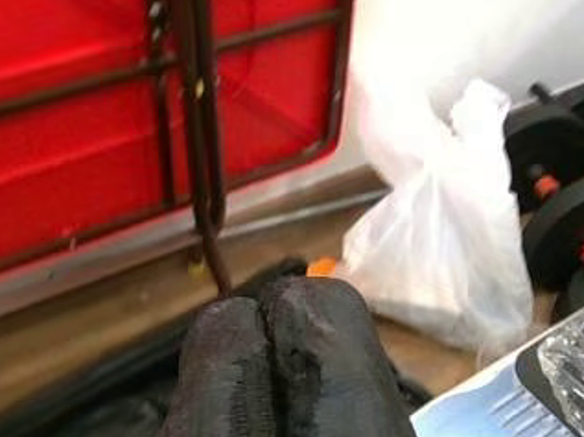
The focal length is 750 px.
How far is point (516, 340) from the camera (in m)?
0.998
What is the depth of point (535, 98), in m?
1.355
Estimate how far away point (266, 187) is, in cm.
114.1
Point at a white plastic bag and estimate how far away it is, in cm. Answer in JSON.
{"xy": [432, 257], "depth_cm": 101.3}
